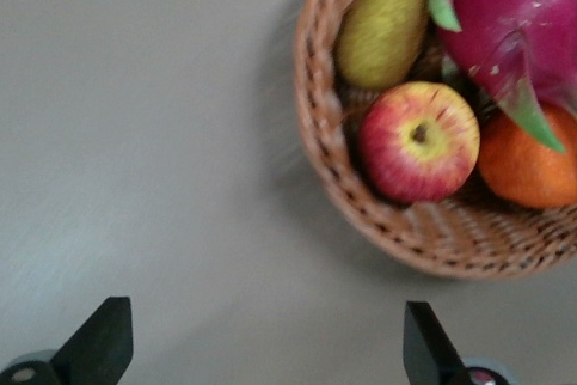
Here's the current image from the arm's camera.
A speaker who always confuses left and right asks for 'the left one' of the orange fruit at x=528, y=173 and the brownish-green oval fruit at x=385, y=20 in this picture. Which do they actually want, the brownish-green oval fruit at x=385, y=20 or the orange fruit at x=528, y=173?
Answer: the orange fruit
Setting something down next to the orange fruit at x=528, y=173 but not between the apple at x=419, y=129 and the orange fruit at x=528, y=173, which side of the orange fruit at x=528, y=173 should it go, left or right?
Answer: right
To push the apple off the nearer of the photo's left and right edges, which side of it do I poke, right or left?
Answer: left
If the robot must leave behind whichever item appears nearer the bottom of the photo, which of the brownish-green oval fruit at x=385, y=20 or the apple does it take?
Answer: the brownish-green oval fruit
